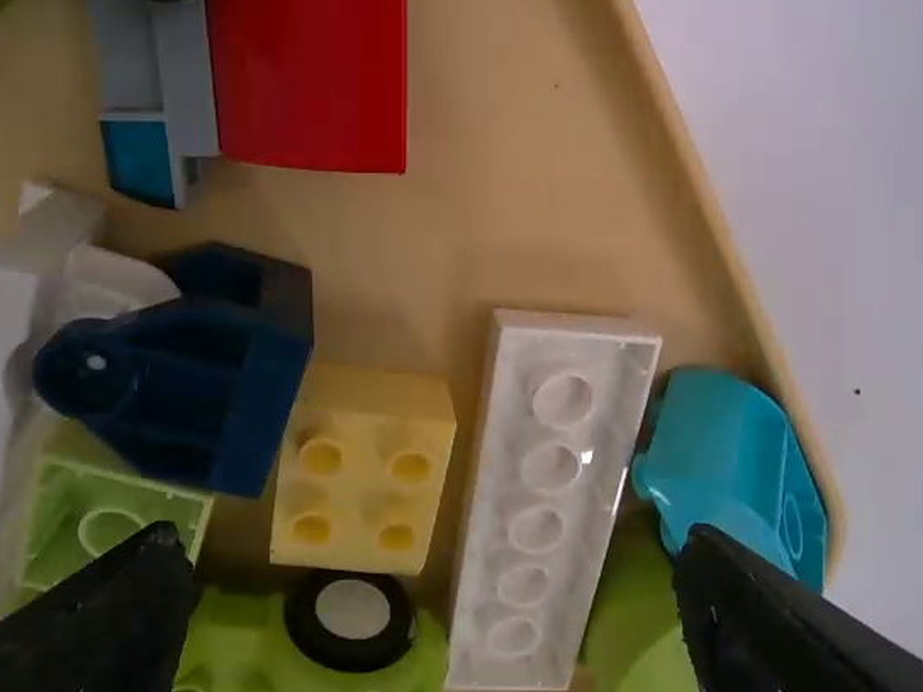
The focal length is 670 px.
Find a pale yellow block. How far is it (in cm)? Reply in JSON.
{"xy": [362, 468], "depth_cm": 12.9}
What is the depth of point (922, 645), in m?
0.190
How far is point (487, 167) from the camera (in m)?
0.127
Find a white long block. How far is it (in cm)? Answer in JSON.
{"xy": [548, 494], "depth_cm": 14.4}
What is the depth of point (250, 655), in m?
0.141
